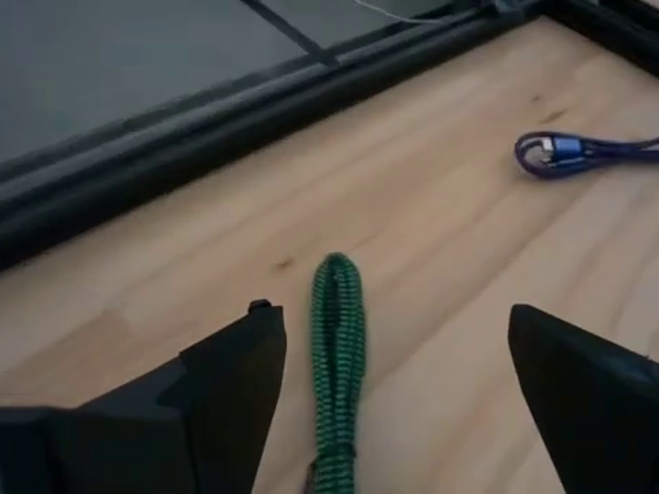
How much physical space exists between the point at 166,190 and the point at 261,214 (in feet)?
0.148

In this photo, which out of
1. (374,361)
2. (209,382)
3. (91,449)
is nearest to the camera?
(91,449)

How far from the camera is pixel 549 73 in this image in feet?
0.983

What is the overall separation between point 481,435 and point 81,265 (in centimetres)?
16.6

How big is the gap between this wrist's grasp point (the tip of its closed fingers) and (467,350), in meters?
0.077

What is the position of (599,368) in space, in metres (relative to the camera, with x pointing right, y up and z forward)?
(0.045, -0.020, 0.070)

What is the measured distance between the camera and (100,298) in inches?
6.91

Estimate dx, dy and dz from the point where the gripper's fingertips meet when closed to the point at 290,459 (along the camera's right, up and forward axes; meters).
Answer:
(-0.032, -0.050, 0.038)

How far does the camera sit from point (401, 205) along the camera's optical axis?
21.5 centimetres

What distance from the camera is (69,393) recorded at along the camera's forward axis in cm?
15.5

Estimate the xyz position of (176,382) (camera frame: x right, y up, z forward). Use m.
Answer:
(-0.022, -0.020, 0.067)

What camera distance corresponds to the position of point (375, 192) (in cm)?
21.8

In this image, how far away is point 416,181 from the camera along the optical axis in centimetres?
22.5

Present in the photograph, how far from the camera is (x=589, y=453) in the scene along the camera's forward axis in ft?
0.241

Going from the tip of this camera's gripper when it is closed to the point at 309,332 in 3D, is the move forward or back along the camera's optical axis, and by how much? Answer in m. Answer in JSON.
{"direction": "forward", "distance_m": 0.065}

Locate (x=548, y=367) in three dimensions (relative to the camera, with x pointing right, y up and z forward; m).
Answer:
(0.044, -0.024, 0.086)

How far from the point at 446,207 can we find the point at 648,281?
0.337 feet

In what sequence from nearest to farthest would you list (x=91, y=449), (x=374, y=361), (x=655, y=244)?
1. (x=91, y=449)
2. (x=374, y=361)
3. (x=655, y=244)

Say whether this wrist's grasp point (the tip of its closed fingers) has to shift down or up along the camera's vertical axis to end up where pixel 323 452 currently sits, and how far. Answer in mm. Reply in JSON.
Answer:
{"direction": "down", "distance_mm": 46}

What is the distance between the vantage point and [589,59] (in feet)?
1.040

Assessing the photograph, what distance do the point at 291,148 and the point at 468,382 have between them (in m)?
0.142

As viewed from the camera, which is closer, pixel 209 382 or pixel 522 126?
pixel 209 382

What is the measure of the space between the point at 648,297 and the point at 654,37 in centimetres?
24.1

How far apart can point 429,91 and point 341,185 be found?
102mm

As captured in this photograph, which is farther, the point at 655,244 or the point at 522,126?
the point at 522,126

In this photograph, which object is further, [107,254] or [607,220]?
[607,220]

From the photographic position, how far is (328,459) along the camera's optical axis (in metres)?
0.141
